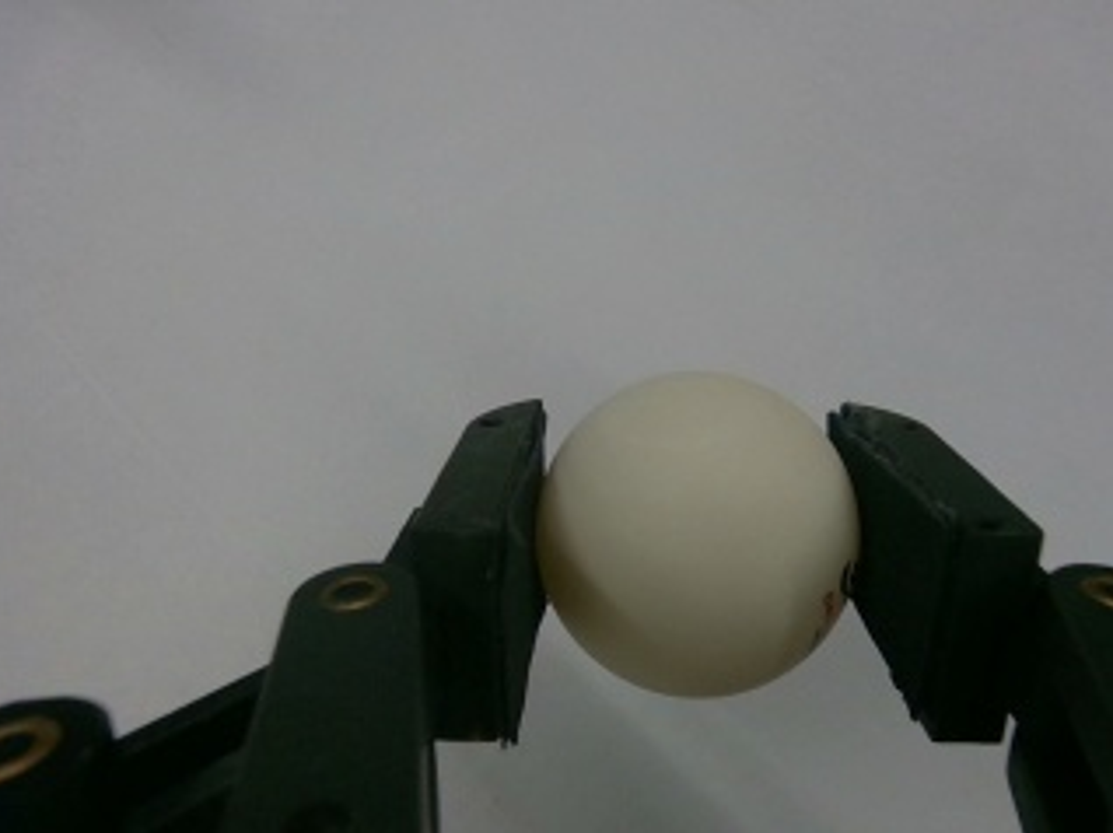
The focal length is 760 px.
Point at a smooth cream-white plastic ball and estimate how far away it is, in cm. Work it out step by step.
Location: (694, 502)
Opposite edges: (696, 376), (696, 694)
Size in the image = 694 − 376 = 318 px
Actual size ≈ 3.7 cm
Distance = focal length × actual size ÷ size in the image = 760 × 3.7 ÷ 318 = 8.8 cm
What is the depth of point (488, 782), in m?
0.141
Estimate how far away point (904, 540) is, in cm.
8.0
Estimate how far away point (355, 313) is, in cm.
18.9
